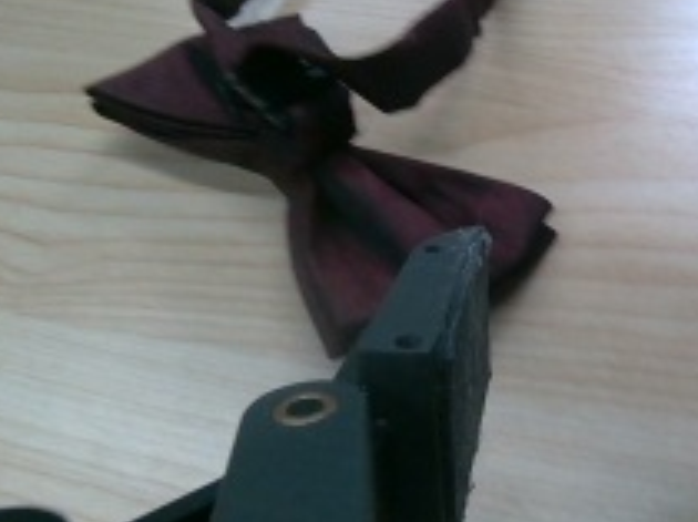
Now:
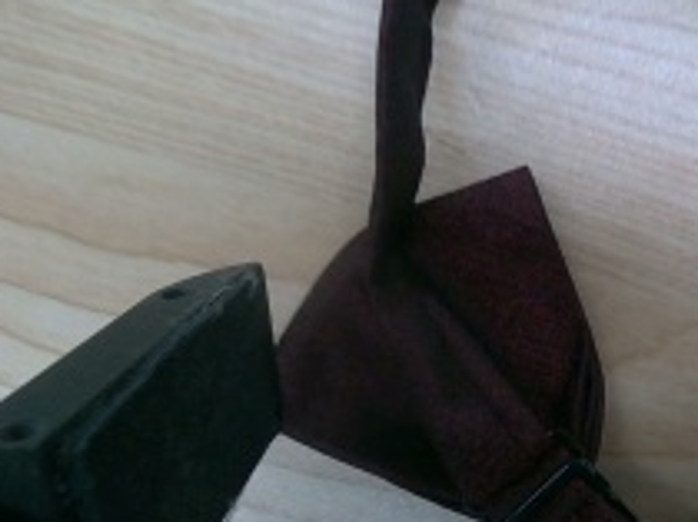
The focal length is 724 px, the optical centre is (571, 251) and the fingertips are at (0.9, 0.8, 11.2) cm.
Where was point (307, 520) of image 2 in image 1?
[93, 212]
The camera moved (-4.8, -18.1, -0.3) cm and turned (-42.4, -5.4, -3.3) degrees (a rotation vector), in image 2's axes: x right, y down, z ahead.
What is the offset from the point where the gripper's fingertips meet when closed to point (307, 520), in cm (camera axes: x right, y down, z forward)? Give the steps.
Match in image 1: (93, 212)
Lens distortion: small
With the camera's turn undone = (93, 212) rotated by (42.4, 5.4, 3.3) degrees = (34, -498)
Parallax in y = -498 - 520 = -1018 px
Pixels from centre = -498 - 251 = -749 px
Depth = (focal length × move down - pixels from centre × move ahead) / parallax = (724 × (-18.1) - (-749) × (-0.3)) / (-1018) = (-13104.4 - 224.7) / (-1018) = -13329.1 / (-1018) = 13.1 cm
Right of the camera = (x - centre x) × depth / focal length = (307 - 571) × 13.1 / 724 = -4.8 cm
Down from the camera = (y - centre y) × depth / focal length = (520 - 251) × 13.1 / 724 = 4.9 cm
Offset = (right, down, depth) - fingertips = (-4.8, 4.9, 13.1) - (0.9, 0.8, 11.2) = (-5.7, 4.1, 1.9) cm
Between the fingers? no
